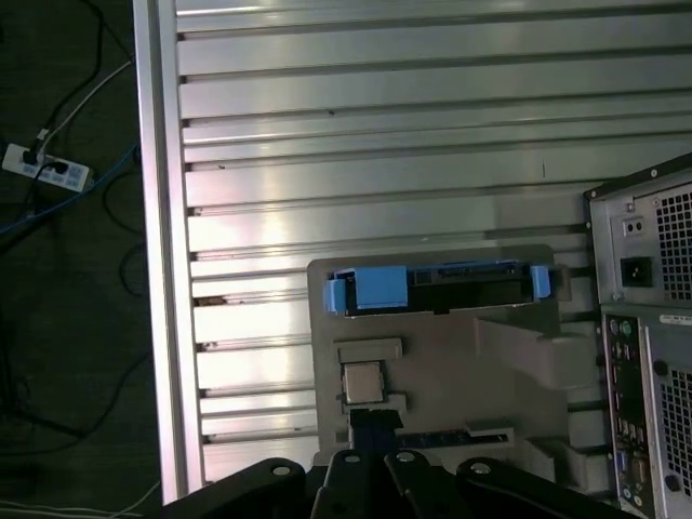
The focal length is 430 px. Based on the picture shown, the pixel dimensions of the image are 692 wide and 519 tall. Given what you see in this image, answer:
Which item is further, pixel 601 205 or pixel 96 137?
pixel 96 137

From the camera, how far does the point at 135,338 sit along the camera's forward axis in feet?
3.913

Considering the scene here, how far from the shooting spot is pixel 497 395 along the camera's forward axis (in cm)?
37.0

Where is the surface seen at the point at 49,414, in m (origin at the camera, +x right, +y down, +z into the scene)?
(-0.814, 0.415, 1.173)

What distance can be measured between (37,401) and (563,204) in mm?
1378

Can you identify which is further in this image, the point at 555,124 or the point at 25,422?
the point at 25,422

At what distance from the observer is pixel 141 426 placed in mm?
1186

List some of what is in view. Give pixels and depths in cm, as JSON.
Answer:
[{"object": "disk", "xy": [437, 291], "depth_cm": 22.4}]

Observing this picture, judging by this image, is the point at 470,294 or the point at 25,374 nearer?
the point at 470,294

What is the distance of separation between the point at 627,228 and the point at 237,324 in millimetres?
340

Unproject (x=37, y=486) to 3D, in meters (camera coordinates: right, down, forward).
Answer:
(-0.842, 0.609, 1.166)

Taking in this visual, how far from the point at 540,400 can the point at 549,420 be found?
0.75 inches

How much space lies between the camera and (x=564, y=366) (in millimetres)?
233

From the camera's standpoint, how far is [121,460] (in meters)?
1.181

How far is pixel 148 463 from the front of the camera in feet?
3.886

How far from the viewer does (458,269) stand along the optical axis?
22.6 centimetres

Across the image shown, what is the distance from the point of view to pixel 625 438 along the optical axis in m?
0.352

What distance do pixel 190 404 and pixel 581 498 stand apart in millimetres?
339
